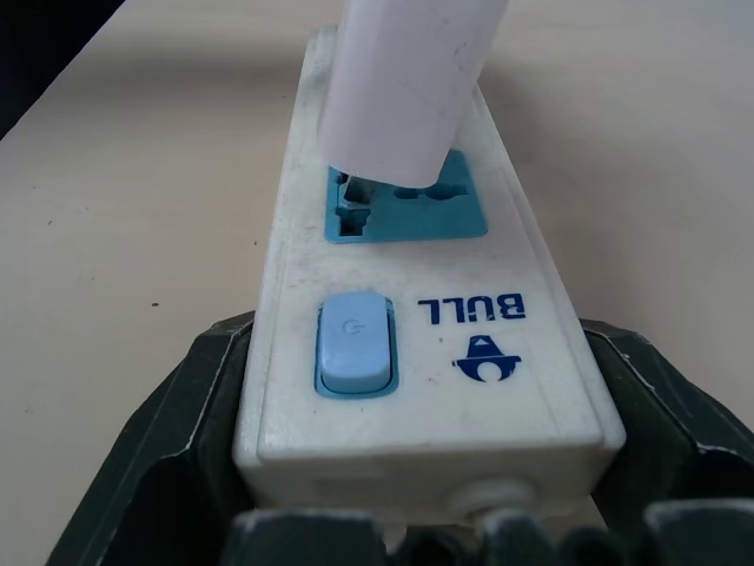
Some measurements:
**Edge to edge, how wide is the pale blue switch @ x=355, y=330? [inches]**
0.4 inches

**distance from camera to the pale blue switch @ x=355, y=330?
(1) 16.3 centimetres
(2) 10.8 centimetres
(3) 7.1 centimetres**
3

